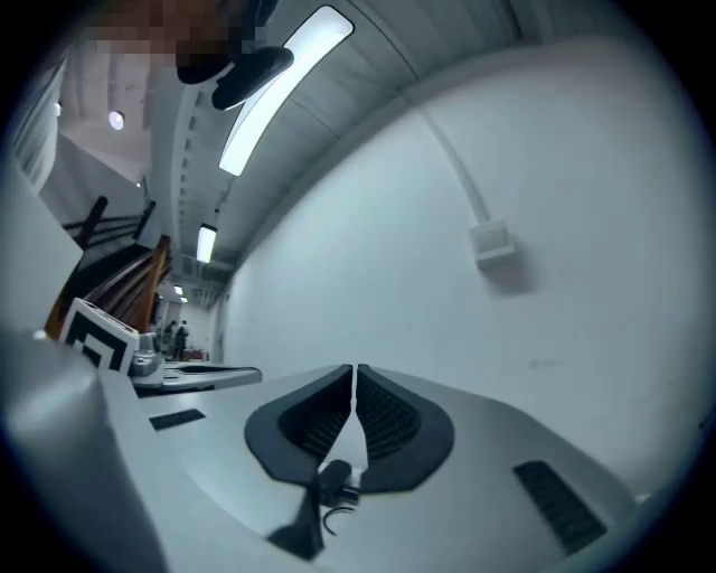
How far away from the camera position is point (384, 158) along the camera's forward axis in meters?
0.626

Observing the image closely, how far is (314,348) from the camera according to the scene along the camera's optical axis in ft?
2.168

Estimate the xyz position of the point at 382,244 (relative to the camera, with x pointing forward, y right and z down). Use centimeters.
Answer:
(53.9, 7.7, -13.5)

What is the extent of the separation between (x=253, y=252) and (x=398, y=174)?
1989 millimetres

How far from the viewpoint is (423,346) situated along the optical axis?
0.383m

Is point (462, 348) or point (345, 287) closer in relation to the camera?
point (462, 348)

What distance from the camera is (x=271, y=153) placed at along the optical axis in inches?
44.01

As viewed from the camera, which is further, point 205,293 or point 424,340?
point 205,293

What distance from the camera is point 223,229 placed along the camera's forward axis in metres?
1.986

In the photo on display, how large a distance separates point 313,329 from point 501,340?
2.104 ft

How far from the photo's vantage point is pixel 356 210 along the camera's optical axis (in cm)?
67.1

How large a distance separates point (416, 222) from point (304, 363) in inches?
27.66

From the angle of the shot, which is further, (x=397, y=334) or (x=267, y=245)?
(x=267, y=245)

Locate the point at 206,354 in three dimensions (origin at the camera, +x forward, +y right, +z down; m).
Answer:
(3.643, -4.303, 1.934)

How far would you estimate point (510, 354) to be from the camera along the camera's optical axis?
0.834 ft

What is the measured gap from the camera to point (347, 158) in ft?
2.767

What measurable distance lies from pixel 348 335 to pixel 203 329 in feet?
20.791

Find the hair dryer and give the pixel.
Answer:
(330,484)
